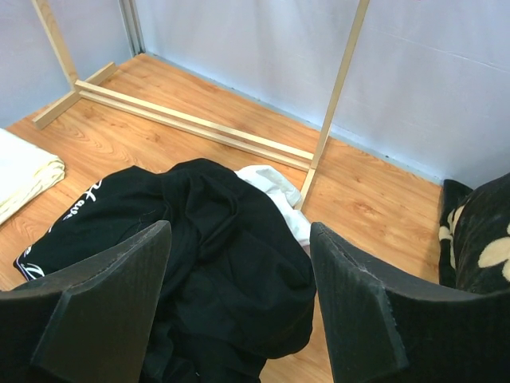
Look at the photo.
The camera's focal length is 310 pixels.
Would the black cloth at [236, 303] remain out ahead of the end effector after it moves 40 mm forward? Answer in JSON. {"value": false}
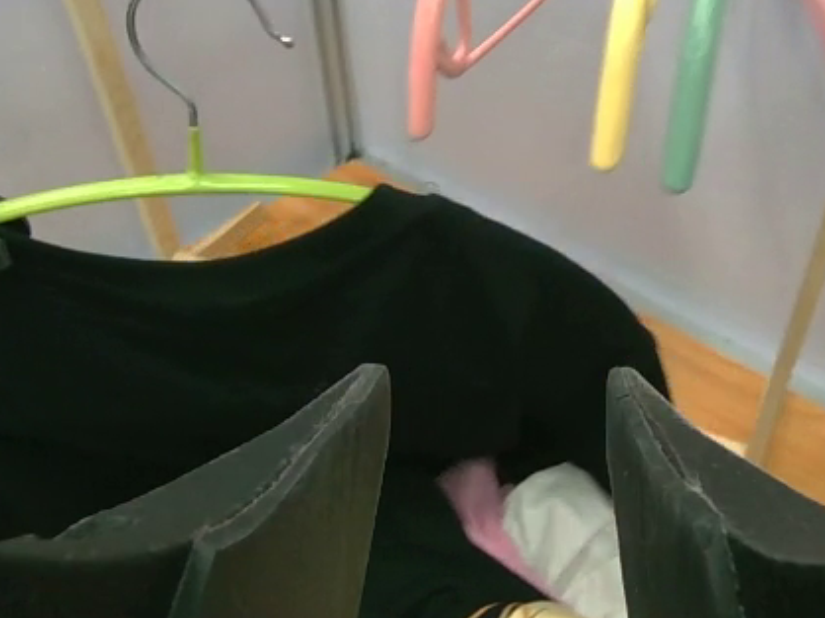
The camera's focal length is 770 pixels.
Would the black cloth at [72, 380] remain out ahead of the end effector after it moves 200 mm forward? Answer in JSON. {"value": false}
